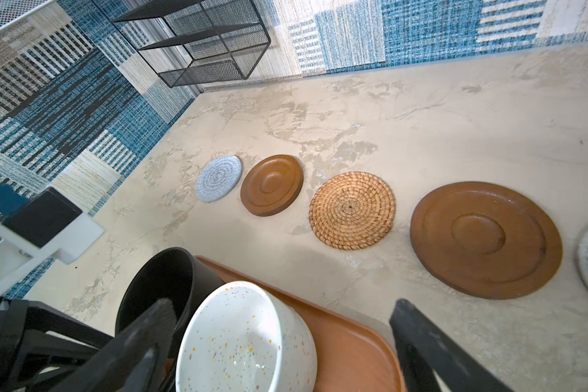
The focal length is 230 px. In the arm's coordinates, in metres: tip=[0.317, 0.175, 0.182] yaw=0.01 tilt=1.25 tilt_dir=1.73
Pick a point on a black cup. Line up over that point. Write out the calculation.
Black cup: at (173, 277)
Going straight down, the gripper lands at: (355, 368)
Gap right in the image ≈ -0.170 m
Gap up in the image ≈ 0.080 m
Image right, in the arm's axes = (cos(yaw), sin(yaw)) = (cos(0.01), sin(0.01)) = (1.000, 0.010)
Image up, in the arm's axes = (-sin(yaw), cos(yaw)) = (-0.010, 1.000)
Move = gap right · image right + gap up · image up = -0.170 · (1.000, 0.010) + 0.080 · (-0.010, 1.000) = (-0.171, 0.078) m
New position = tip + move = (0.317, 0.175) + (-0.171, 0.078) = (0.146, 0.253) m
Distance to move = √((-0.171)² + 0.078²) = 0.188 m
Lined up already (within 0.02 m)? 0.188 ≥ 0.02, so no
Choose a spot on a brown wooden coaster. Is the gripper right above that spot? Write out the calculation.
Brown wooden coaster: at (486, 240)
Going straight down, the gripper lands at: (355, 368)
Gap right in the image ≈ 0.141 m
Gap up in the image ≈ 0.082 m
Image right, in the arm's axes = (cos(yaw), sin(yaw)) = (cos(0.01), sin(0.01)) = (1.000, 0.010)
Image up, in the arm's axes = (-sin(yaw), cos(yaw)) = (-0.010, 1.000)
Move = gap right · image right + gap up · image up = 0.141 · (1.000, 0.010) + 0.082 · (-0.010, 1.000) = (0.140, 0.083) m
New position = tip + move = (0.317, 0.175) + (0.140, 0.083) = (0.457, 0.258) m
Distance to move = √(0.140² + 0.083²) = 0.163 m
Lined up (within 0.02 m)? 0.163 ≥ 0.02, so no
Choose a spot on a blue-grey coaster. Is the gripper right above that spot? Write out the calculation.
Blue-grey coaster: at (219, 177)
Going straight down, the gripper lands at: (355, 368)
Gap right in the image ≈ -0.195 m
Gap up in the image ≈ 0.290 m
Image right, in the arm's axes = (cos(yaw), sin(yaw)) = (cos(0.01), sin(0.01)) = (1.000, 0.010)
Image up, in the arm's axes = (-sin(yaw), cos(yaw)) = (-0.010, 1.000)
Move = gap right · image right + gap up · image up = -0.195 · (1.000, 0.010) + 0.290 · (-0.010, 1.000) = (-0.198, 0.288) m
New position = tip + move = (0.317, 0.175) + (-0.198, 0.288) = (0.119, 0.463) m
Distance to move = √((-0.198)² + 0.288²) = 0.349 m
Lined up (within 0.02 m)? 0.349 ≥ 0.02, so no
